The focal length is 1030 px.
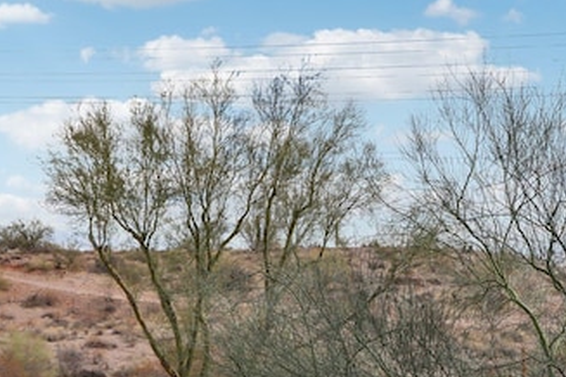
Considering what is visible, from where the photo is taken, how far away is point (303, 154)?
18914mm

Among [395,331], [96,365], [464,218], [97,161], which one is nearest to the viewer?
[395,331]

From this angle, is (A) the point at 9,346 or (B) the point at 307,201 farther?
(A) the point at 9,346

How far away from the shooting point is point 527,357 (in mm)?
10060

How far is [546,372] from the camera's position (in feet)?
32.2

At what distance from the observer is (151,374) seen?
2474 cm

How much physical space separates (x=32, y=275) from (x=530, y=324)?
49.9m

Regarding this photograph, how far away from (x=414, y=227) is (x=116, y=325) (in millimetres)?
32315

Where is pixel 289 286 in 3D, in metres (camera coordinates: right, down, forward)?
(0.08, 1.14, 11.98)

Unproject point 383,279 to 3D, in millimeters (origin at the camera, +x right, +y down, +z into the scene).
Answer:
(1111, 1006, 11422)

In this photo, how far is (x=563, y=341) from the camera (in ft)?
33.0

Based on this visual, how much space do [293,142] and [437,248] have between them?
709 cm

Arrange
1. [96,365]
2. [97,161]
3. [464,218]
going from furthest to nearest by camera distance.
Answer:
[96,365]
[97,161]
[464,218]

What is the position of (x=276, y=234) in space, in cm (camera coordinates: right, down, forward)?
(-12, 83, 1867)

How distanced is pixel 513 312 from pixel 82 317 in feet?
121

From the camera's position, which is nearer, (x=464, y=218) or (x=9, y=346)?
(x=464, y=218)

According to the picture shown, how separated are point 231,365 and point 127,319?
107ft

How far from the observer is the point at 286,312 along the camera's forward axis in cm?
1182

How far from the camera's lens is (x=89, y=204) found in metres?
18.7

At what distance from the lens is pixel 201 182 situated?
18.5 metres

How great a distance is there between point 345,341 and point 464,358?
1176mm

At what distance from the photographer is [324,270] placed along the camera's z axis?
41.9 feet

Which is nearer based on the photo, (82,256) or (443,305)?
(443,305)
